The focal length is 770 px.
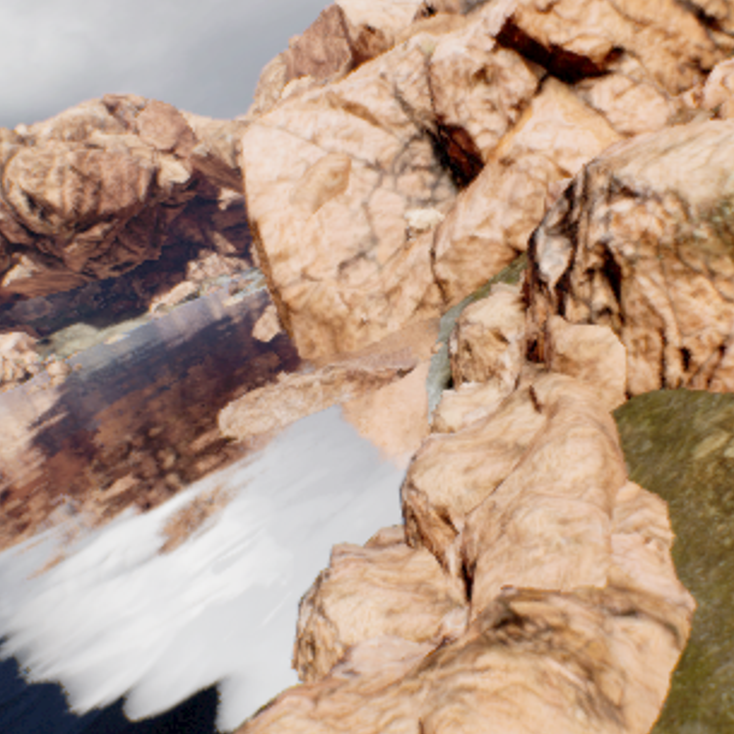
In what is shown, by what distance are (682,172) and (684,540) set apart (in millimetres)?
12256

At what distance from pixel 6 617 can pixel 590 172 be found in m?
34.0

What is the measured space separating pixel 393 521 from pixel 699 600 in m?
15.4

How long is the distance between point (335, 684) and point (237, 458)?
3021 centimetres

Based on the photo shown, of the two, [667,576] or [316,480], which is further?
[316,480]

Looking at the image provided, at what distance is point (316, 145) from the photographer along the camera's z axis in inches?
2674

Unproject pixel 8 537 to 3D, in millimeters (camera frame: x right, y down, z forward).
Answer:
(-23021, 10935, 51933)

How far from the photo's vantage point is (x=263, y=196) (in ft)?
220

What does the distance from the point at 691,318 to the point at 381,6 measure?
66.1m

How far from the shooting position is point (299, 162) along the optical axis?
67.6 metres

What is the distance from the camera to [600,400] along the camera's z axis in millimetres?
25767

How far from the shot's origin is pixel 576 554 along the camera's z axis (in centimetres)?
1746

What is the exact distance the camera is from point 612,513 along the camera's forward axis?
63.6 feet

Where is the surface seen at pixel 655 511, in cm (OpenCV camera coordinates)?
(733, 362, 1917)

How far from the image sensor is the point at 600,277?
85.5 feet

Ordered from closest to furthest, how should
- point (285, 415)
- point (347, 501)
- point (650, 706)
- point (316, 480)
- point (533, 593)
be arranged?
point (650, 706), point (533, 593), point (347, 501), point (316, 480), point (285, 415)

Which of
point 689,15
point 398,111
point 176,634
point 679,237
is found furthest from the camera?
point 398,111

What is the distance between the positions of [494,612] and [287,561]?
54.4 ft

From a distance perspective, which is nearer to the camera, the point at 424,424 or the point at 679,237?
the point at 679,237

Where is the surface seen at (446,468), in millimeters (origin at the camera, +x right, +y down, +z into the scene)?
(2600, 3177, 24581)

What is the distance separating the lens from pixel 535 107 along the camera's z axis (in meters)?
57.9

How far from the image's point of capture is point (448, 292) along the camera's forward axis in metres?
56.9

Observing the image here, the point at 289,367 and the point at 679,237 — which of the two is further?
the point at 289,367
